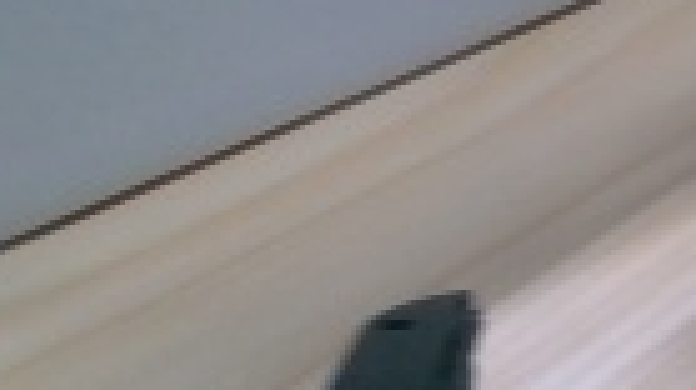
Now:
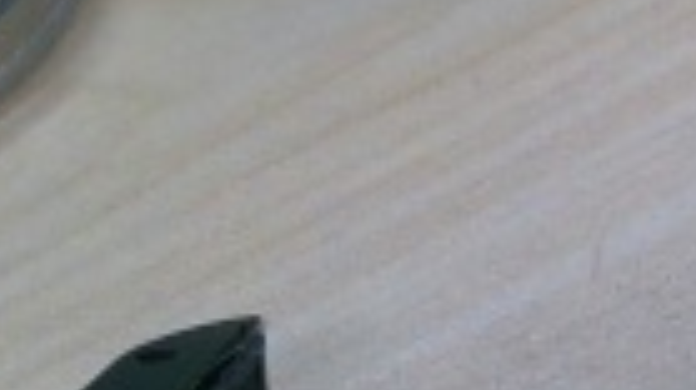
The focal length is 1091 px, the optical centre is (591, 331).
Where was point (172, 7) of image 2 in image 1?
out of view
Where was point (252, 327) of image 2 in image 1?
on the gripper
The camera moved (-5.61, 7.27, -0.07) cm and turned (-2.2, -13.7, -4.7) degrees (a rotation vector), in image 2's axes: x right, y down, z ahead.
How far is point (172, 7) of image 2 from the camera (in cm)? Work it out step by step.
In image 1: out of view, so can't triangulate
Estimated depth ≈ 13.5 cm
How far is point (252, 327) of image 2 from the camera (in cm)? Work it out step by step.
In image 1: it moves with the camera, so can't triangulate
Estimated depth ≈ 8.8 cm
